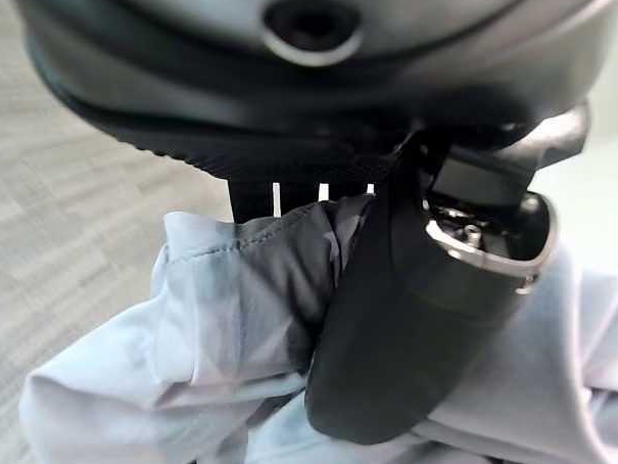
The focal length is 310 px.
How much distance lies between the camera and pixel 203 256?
0.088 metres

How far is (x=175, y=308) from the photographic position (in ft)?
0.299

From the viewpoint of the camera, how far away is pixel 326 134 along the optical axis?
0.202ft

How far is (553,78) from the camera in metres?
0.052

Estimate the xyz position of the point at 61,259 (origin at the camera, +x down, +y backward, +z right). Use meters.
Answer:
(0.058, -0.682, -0.516)

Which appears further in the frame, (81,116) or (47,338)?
(47,338)

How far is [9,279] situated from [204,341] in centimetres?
73.3

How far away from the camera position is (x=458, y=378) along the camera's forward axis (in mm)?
76

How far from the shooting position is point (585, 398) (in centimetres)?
7.6

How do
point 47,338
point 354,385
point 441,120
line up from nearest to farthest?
point 441,120
point 354,385
point 47,338

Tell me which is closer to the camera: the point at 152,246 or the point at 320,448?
the point at 320,448

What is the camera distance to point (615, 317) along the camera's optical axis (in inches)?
3.16

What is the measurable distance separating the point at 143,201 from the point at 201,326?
92.4cm

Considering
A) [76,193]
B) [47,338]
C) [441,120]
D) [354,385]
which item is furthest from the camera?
[76,193]

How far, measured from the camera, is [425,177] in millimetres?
70

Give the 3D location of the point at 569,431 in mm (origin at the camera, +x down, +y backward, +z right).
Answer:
(52, -74, 68)

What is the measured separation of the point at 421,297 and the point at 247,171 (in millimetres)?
54

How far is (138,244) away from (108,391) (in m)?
0.830

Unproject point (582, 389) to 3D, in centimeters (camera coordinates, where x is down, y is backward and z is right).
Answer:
(4.2, -7.6, 7.2)

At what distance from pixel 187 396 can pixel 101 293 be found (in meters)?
0.765

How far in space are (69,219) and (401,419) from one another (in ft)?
2.796

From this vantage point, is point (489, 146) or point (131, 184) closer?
point (489, 146)

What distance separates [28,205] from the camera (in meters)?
0.669
